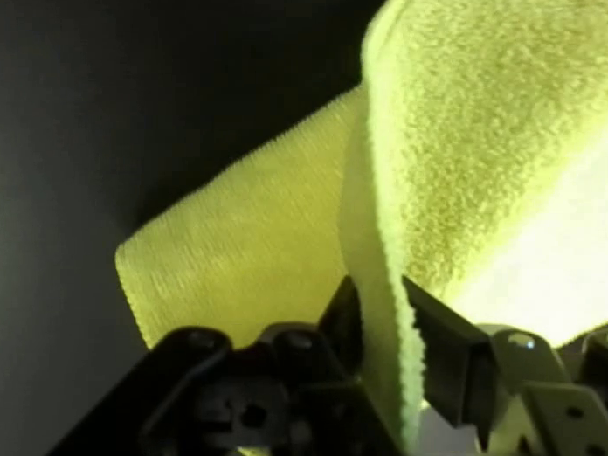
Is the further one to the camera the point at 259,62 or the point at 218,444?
the point at 259,62

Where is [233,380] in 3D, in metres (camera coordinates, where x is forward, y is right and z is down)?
(0.115, -0.013, 0.028)

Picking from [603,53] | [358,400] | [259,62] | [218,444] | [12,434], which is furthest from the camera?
[12,434]

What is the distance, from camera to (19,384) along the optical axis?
26.5cm

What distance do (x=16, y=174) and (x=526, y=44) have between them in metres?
0.171

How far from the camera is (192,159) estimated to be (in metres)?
0.227

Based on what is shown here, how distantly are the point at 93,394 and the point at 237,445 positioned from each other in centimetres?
17.5

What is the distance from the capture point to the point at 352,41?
216 millimetres

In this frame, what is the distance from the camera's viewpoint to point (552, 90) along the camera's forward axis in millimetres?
191

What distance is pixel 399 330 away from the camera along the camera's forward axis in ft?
0.481

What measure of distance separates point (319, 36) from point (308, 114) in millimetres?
27

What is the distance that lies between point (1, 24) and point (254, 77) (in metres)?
0.081

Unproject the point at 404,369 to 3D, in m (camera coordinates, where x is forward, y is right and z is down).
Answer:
(0.145, 0.022, 0.032)

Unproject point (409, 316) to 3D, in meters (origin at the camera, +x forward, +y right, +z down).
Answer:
(0.150, 0.024, 0.020)

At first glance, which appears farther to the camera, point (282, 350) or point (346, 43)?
point (346, 43)

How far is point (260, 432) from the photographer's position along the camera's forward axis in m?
0.120

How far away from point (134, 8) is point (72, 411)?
0.580ft

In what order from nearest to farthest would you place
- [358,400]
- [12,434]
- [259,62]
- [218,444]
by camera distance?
[358,400], [218,444], [259,62], [12,434]

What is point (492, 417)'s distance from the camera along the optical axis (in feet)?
0.350

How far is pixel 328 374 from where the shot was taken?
0.115 metres

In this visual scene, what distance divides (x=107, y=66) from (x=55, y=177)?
0.149 feet

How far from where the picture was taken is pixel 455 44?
0.628 feet

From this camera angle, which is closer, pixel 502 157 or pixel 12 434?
pixel 502 157
